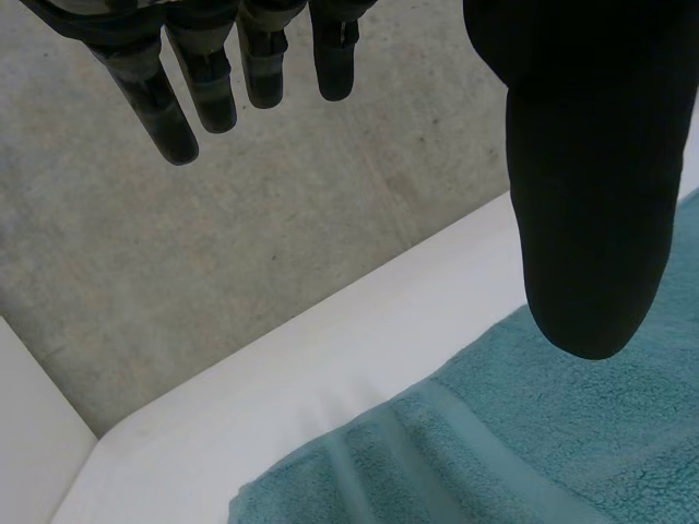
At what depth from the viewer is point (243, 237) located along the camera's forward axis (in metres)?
0.656

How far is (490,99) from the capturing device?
2.418 ft

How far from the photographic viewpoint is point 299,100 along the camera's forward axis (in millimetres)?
654

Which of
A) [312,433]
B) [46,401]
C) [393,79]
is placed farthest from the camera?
[393,79]

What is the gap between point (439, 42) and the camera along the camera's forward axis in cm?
70.1

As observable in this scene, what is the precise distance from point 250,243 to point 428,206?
0.303 m

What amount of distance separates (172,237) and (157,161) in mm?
111

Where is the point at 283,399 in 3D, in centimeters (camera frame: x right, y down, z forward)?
(-7.2, 14.3, 45.8)

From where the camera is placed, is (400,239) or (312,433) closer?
(312,433)

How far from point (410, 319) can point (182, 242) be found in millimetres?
359

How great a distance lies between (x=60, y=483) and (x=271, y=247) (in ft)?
1.306

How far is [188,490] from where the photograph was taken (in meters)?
0.387

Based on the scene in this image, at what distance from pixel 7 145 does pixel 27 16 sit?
0.168 m

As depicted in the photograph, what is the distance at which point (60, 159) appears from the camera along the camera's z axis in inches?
22.86

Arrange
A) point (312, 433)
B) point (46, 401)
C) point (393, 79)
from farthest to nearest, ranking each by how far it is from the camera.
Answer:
point (393, 79) → point (46, 401) → point (312, 433)

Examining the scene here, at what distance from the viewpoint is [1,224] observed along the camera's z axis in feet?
1.874

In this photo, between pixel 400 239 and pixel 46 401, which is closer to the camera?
pixel 46 401

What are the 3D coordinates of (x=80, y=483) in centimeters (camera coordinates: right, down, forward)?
(-32.5, 26.2, 51.0)

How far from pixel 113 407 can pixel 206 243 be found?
0.924ft

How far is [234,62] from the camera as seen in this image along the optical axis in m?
0.620

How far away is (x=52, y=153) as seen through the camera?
577mm

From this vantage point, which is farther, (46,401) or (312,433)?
(46,401)

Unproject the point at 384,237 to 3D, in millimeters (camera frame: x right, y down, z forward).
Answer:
(57, -47, 717)
